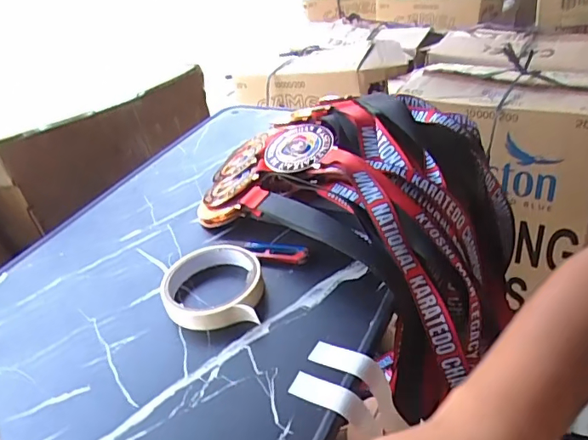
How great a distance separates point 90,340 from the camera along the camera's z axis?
16.53 inches

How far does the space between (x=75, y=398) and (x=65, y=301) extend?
12.5cm

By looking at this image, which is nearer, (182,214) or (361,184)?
(361,184)

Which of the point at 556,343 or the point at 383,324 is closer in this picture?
the point at 556,343

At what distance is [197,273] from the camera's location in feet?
1.54

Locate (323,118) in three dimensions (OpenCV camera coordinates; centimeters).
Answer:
(3.4, -11.6, 55.7)

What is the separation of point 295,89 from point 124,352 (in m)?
1.18

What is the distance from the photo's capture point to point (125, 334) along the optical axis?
0.42 meters

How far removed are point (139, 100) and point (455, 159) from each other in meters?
0.53

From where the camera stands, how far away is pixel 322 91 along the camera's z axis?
4.812 ft

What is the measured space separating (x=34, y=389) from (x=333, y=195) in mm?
306

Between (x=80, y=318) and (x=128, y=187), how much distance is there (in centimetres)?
24.7

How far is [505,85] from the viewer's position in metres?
1.05

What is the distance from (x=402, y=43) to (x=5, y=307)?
1249mm

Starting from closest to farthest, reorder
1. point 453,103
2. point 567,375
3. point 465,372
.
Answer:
point 567,375 < point 465,372 < point 453,103

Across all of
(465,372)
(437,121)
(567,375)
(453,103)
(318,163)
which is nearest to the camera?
(567,375)

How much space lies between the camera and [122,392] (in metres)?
0.37

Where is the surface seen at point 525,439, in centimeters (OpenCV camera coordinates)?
(10.6, 10.1, 22.5)

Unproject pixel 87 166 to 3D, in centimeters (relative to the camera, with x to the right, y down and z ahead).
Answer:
(-34.6, -9.1, 82.1)

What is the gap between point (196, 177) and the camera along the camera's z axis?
0.64 metres

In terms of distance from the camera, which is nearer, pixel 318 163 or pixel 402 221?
pixel 402 221

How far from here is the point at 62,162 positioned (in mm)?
822

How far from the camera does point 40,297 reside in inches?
18.91
